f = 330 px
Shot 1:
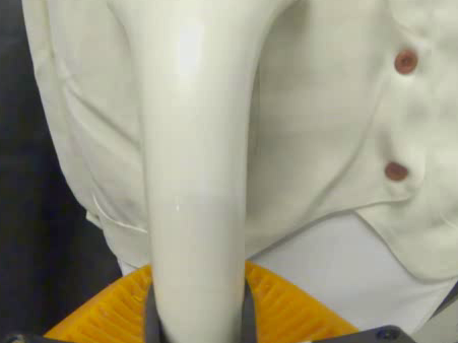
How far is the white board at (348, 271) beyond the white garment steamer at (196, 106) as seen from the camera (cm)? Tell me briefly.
by 15.3 centimeters
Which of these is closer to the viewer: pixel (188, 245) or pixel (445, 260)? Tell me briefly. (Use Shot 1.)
Pixel (188, 245) is the nearer one.
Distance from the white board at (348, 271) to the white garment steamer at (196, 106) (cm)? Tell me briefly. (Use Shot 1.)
Straight line: 22.3 centimeters.
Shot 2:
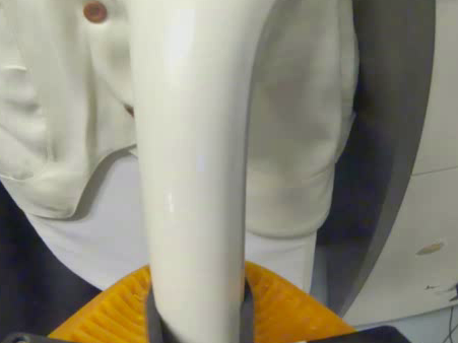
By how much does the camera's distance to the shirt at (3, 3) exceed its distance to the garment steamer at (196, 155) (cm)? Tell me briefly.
Around 6.6 centimeters, I think.
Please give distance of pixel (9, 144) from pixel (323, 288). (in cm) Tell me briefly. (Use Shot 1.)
Roughly 38.2 centimeters.
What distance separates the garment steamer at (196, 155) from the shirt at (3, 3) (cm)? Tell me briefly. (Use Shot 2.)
It comes to 20.5 centimeters.
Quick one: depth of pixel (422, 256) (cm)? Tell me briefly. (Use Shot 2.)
Its depth is about 35.1 centimeters.
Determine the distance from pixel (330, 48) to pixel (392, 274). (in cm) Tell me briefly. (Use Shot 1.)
About 21.4 centimeters, straight-line.
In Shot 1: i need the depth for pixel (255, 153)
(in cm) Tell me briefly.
Close to 20.9 centimeters.
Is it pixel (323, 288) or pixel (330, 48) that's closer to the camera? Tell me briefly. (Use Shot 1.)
pixel (330, 48)
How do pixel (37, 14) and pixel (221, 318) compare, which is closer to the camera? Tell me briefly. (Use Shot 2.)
Pixel (221, 318) is nearer.
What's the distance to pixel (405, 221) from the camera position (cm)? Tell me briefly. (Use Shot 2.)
Looks like 27.8 centimeters.
